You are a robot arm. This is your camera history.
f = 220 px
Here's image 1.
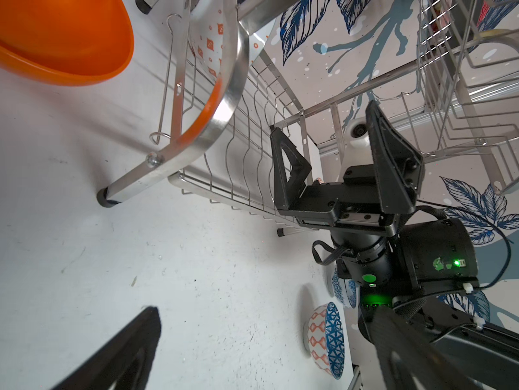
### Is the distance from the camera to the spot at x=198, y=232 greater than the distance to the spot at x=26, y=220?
Yes

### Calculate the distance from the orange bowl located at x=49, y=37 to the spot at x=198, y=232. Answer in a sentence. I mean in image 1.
My estimate is 20.0 cm.

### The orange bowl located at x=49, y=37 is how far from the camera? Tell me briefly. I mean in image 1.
Maybe 16.2 cm.

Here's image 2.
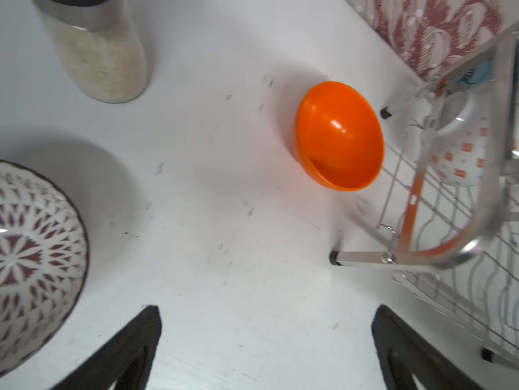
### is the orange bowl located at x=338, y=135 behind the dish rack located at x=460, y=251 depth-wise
Yes

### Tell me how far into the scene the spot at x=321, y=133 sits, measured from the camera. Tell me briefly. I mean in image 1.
About 84.6 cm from the camera.

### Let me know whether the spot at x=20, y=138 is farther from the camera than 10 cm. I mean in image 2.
Yes

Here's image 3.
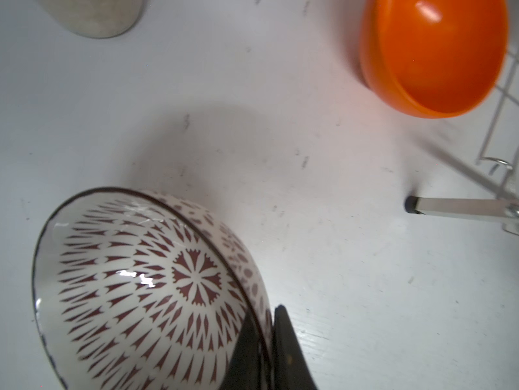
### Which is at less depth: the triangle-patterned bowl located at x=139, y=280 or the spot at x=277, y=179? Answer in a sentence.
The triangle-patterned bowl located at x=139, y=280 is closest.

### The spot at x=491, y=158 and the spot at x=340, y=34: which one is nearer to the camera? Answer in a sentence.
That's the spot at x=340, y=34.

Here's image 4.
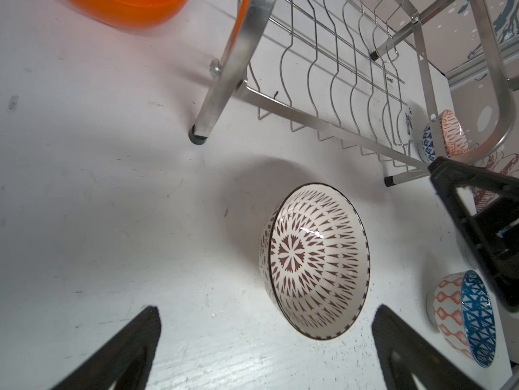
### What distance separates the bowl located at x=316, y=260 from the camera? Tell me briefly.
Somewhere near 22.7 cm.

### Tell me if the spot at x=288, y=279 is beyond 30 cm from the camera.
No

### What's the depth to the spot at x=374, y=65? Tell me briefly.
Estimated at 39.8 cm.

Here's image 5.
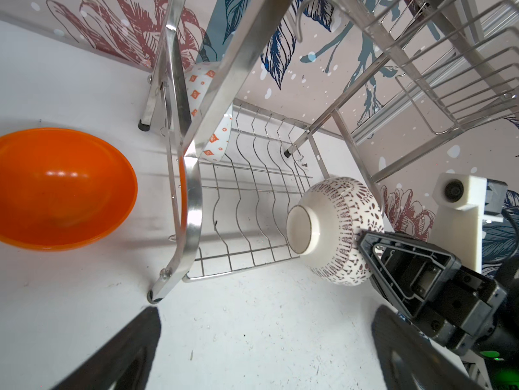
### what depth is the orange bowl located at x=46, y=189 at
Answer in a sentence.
Its depth is about 21.8 cm.

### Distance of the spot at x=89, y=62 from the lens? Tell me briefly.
Depth: 33.4 cm.

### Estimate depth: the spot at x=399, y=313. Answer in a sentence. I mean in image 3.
The spot at x=399, y=313 sits about 21.7 cm away.

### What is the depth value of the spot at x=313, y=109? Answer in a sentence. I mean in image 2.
That's 24.3 cm.

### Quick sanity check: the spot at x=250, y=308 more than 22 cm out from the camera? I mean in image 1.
Yes

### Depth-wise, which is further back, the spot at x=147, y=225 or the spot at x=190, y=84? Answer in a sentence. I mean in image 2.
The spot at x=190, y=84 is the more distant one.

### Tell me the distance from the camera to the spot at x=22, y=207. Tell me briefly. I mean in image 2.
Depth: 16.0 cm.

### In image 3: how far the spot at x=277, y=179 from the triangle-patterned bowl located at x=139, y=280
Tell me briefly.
11.4 cm or so.

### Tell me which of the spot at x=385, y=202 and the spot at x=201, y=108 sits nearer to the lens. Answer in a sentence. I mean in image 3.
The nearer one is the spot at x=201, y=108.

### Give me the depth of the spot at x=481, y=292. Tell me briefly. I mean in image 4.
Approximately 34.1 cm.

